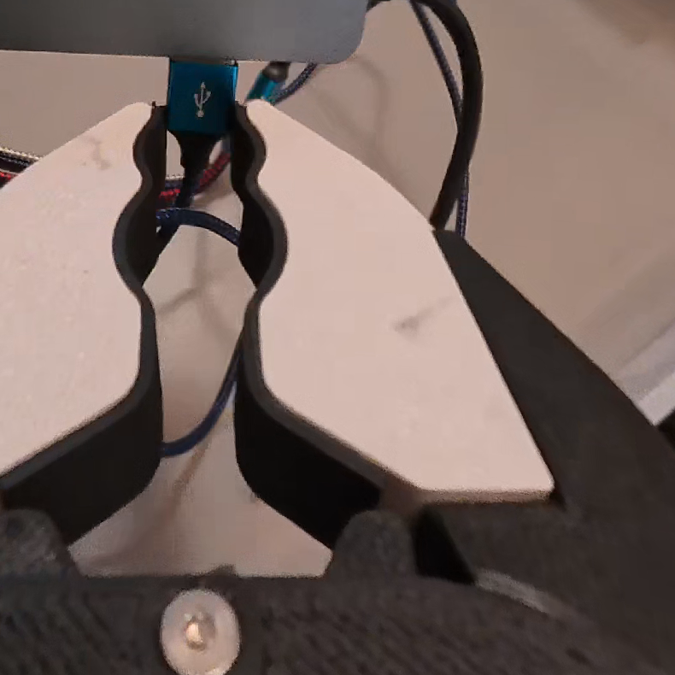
Question: Which is nearer in depth, the blue USB plug at pixel column 201, row 93 or the spot at pixel column 554, row 662?
Answer: The spot at pixel column 554, row 662

Question: What is the depth value of the spot at pixel column 220, row 390?
Answer: Roughly 24.5 cm

Question: depth of the spot at pixel column 137, row 298
Answer: Roughly 8.2 cm

Question: Distance from the blue USB plug at pixel column 201, row 93 to the spot at pixel column 607, row 321?
Answer: Roughly 21.8 cm

Question: Would the spot at pixel column 278, row 20 be more than 6 cm from the camera in this shot? Answer yes or no.
Answer: Yes

Question: Tell me the distance from the viewpoint to the spot at pixel column 91, row 9.
Answer: Roughly 10.7 cm

Question: Distance of the spot at pixel column 607, row 321 from the lens?
Answer: Roughly 29.9 cm

Question: Report the depth value at the spot at pixel column 460, row 206.
Answer: Roughly 28.4 cm

